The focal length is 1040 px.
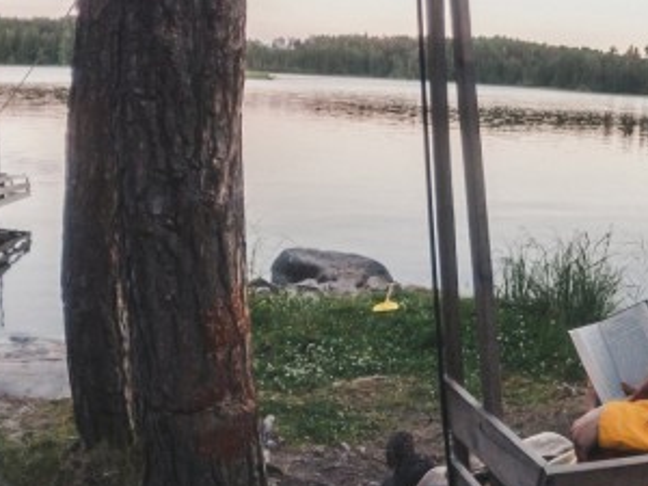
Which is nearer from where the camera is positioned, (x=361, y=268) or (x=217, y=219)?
(x=217, y=219)

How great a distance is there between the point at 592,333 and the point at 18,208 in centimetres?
2007

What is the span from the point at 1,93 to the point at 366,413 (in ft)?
141

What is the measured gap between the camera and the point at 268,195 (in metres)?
23.5

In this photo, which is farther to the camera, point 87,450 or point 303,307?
point 303,307

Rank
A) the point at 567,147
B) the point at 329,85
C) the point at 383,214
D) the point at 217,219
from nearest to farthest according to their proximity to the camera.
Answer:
the point at 217,219 < the point at 383,214 < the point at 567,147 < the point at 329,85

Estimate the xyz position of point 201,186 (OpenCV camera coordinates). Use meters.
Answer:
(-0.43, -0.21, 3.92)

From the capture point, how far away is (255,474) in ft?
13.7

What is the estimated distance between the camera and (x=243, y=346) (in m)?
4.08

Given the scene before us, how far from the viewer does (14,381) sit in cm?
732

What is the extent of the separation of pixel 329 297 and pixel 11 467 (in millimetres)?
5575

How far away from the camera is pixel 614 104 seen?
198 feet

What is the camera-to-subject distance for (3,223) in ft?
68.6

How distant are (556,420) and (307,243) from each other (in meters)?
12.3

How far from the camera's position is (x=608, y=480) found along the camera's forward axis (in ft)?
8.82

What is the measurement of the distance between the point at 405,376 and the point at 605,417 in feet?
13.5

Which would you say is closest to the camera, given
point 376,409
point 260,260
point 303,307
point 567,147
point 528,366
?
point 376,409

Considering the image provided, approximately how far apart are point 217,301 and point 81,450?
1241 mm

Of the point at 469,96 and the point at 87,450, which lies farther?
the point at 87,450

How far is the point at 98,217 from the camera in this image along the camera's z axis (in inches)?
196

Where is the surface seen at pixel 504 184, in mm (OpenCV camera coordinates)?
(4389, -1408, 25060)

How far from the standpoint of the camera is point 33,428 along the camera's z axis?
5.73 metres

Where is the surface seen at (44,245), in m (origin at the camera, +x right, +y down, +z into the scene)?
(-4.66, -0.01, 19.12)
